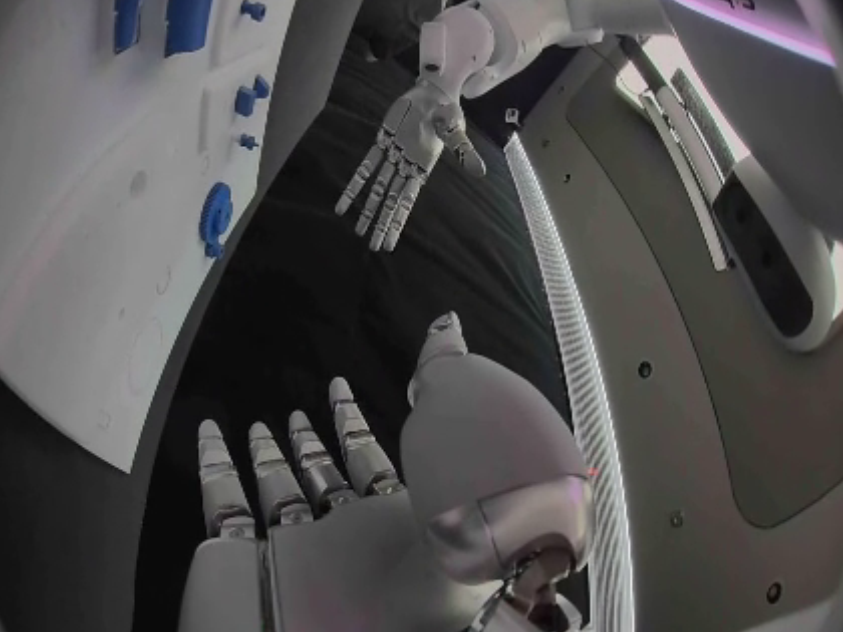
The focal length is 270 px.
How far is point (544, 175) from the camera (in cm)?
226.6
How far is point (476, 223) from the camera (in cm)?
159.3
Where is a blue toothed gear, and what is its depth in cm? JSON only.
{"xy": [217, 209], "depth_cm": 25.6}
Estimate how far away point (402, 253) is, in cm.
109.9
